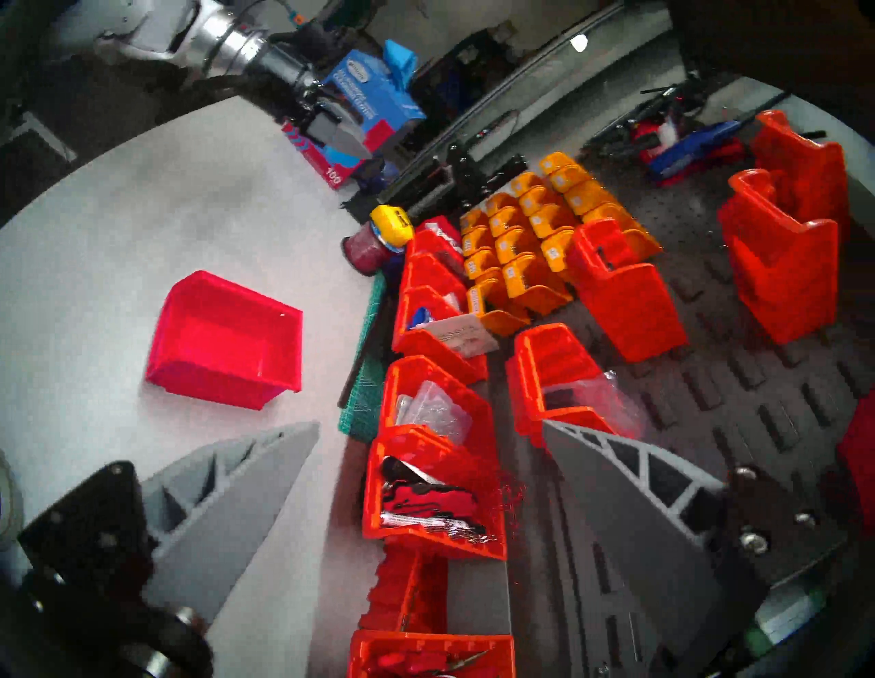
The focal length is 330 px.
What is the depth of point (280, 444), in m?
0.086
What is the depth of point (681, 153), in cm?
36.9
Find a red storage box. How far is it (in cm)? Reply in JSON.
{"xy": [226, 344], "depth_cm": 37.7}
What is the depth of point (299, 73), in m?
0.312
